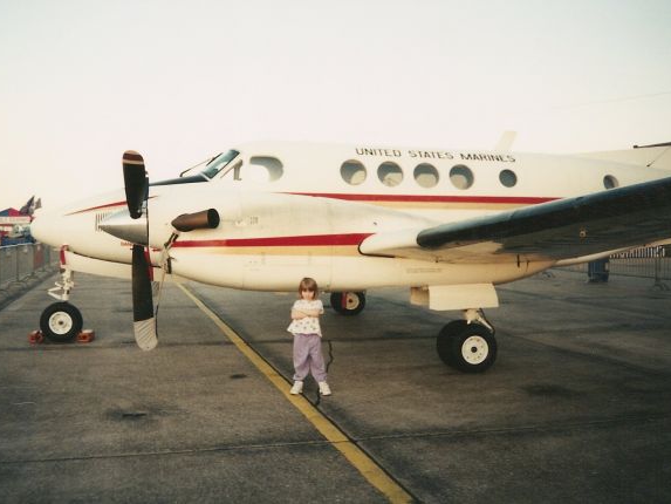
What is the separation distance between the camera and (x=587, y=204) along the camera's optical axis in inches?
221

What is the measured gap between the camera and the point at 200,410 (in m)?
5.70

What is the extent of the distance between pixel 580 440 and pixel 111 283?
18.7 m

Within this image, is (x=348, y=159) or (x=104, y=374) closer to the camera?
(x=104, y=374)

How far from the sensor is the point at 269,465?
14.2 ft

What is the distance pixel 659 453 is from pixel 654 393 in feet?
6.79

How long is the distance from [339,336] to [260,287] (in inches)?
117

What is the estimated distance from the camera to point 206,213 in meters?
6.63

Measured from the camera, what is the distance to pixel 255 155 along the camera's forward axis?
846cm

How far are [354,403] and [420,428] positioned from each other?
3.14 feet

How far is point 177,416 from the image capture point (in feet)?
18.1

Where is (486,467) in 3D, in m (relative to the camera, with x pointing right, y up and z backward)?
(1.17, -1.67, -4.41)

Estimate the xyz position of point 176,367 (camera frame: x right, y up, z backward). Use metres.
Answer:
(-2.14, -1.55, -7.58)

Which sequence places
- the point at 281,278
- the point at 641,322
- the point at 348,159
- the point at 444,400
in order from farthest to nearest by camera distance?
the point at 641,322 → the point at 348,159 → the point at 281,278 → the point at 444,400

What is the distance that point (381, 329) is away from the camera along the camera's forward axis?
1074cm

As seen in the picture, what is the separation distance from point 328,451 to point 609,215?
359 centimetres

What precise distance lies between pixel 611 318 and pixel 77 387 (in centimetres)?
1078

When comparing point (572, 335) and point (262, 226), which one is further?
point (572, 335)

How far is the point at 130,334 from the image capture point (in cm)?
992

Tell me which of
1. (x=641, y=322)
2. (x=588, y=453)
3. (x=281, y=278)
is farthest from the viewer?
(x=641, y=322)

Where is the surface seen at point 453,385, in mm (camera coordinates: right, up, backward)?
(1437, -1616, -6898)

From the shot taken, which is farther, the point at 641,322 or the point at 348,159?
the point at 641,322

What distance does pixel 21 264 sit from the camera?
67.3 feet
